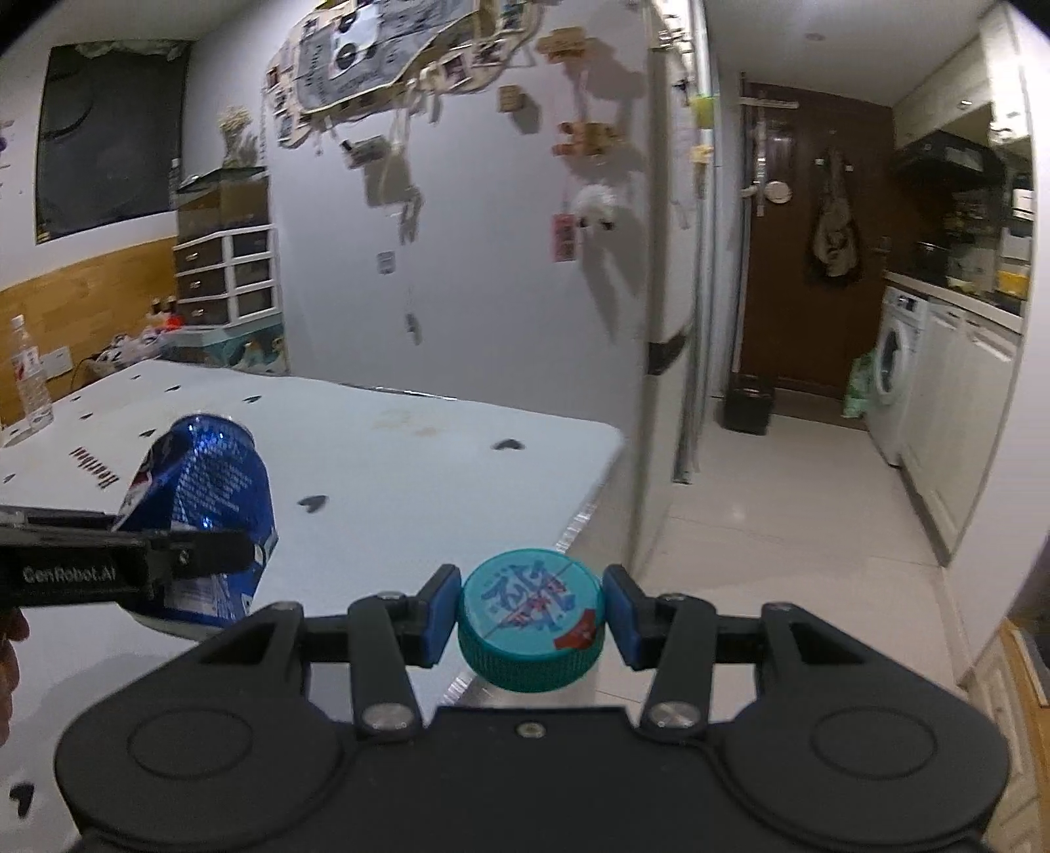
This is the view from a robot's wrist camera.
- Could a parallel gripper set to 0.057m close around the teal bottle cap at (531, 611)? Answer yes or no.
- yes
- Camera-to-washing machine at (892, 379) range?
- 1.97m
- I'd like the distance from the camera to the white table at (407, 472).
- 0.44m
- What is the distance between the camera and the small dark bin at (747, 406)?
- 2.31m
